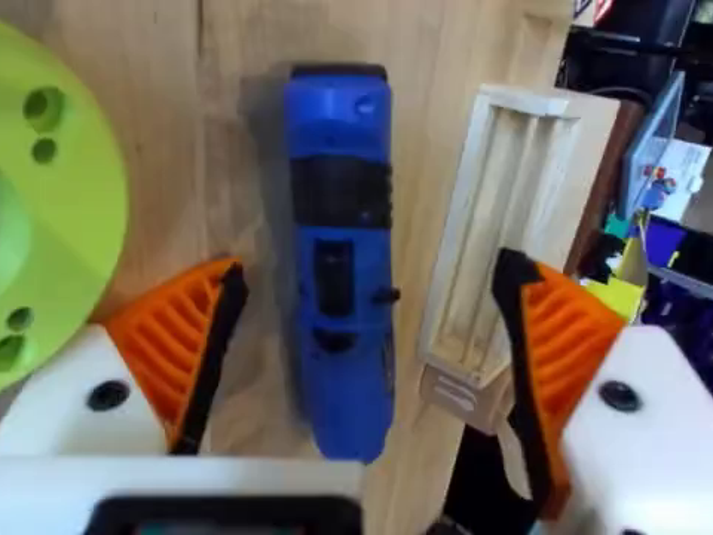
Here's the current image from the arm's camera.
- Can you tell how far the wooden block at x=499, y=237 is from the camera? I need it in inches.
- 14.2 in, roughly.
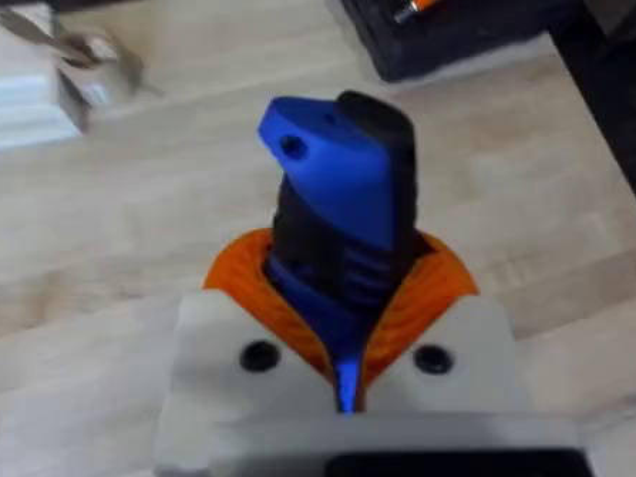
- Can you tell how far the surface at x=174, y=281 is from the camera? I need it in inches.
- 20.1 in, roughly.
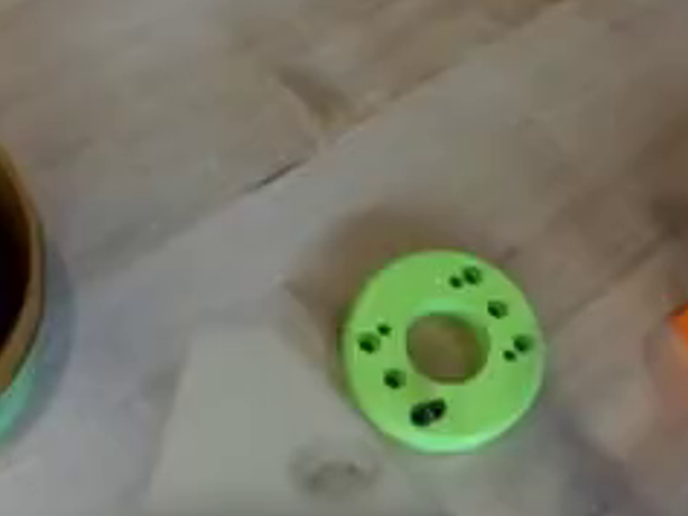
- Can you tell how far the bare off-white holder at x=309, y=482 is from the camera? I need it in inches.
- 4.6 in, roughly.
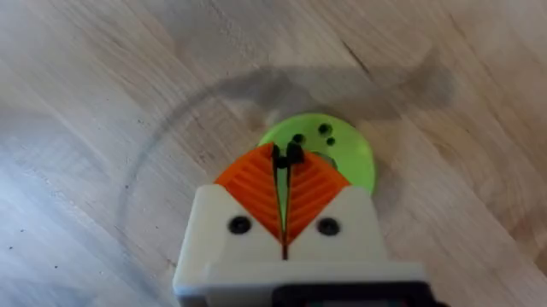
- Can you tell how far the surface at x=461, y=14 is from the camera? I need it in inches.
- 9.4 in, roughly.
